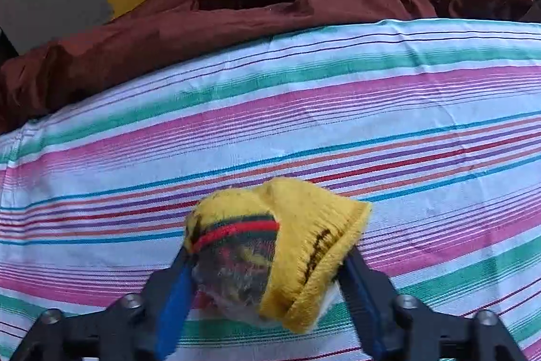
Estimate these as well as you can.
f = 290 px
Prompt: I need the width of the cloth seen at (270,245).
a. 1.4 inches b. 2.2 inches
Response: b

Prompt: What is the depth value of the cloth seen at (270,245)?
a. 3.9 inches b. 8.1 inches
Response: a

